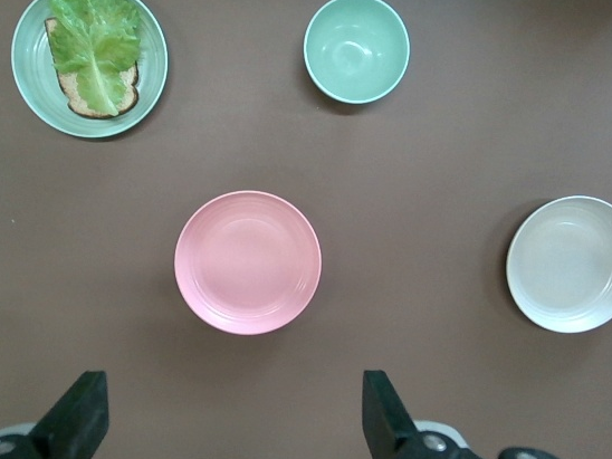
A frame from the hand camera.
Say whether the pink plate at (x=249, y=261) is less than 10 inches from the pincer tips. Answer: no
